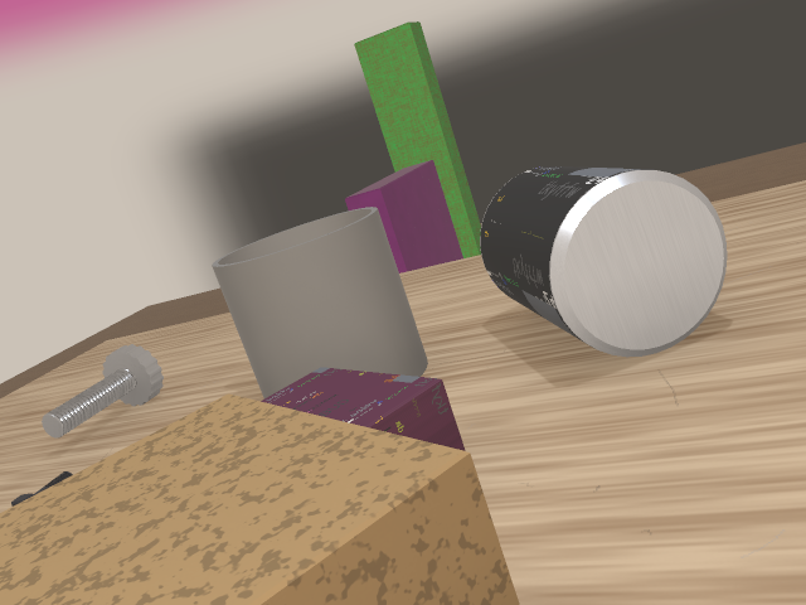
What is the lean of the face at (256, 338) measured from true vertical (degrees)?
roughly 0°
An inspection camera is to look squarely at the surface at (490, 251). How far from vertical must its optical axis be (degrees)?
roughly 78°
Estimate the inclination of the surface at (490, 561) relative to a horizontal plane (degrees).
roughly 90°
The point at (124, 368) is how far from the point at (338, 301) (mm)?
roughly 205mm
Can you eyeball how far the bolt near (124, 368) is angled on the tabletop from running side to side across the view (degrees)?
roughly 68°
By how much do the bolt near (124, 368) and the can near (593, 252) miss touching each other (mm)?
roughly 222mm
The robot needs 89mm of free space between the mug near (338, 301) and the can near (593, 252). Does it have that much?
no
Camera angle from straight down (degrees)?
roughly 76°
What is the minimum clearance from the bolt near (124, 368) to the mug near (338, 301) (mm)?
roughly 79mm
